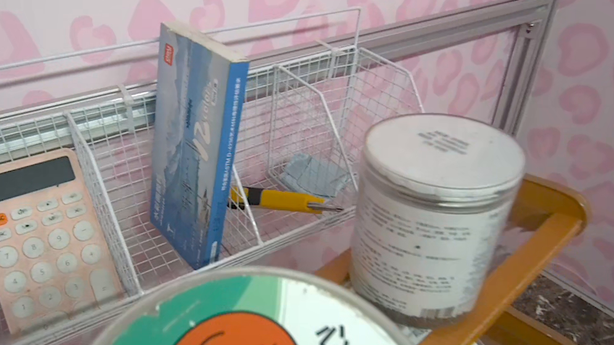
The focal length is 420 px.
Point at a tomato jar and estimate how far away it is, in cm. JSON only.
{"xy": [439, 166], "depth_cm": 21.8}
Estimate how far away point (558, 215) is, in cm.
34.1
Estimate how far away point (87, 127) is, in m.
0.366
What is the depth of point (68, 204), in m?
0.341
